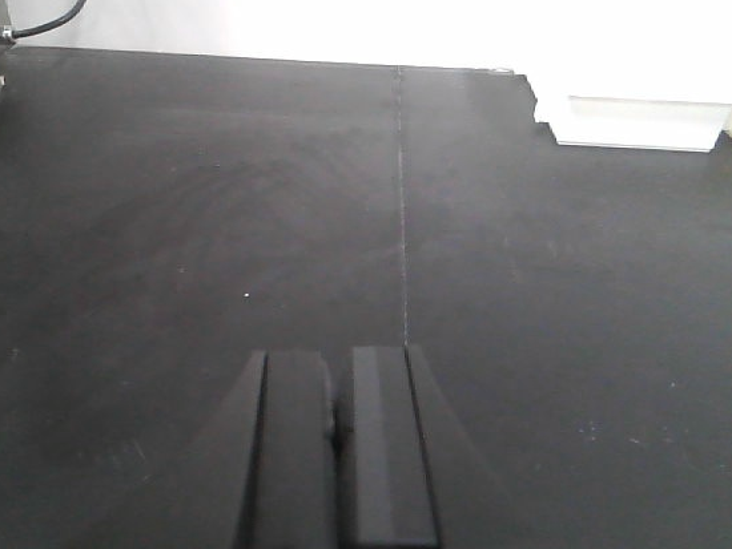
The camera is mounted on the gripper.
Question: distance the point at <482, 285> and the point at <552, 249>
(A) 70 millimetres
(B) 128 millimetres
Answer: (A)

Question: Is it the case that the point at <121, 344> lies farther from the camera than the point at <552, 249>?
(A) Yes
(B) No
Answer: (B)

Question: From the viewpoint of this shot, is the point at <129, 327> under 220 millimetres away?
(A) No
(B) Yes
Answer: (A)

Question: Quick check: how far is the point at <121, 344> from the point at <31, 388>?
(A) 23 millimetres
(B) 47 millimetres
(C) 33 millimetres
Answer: (B)

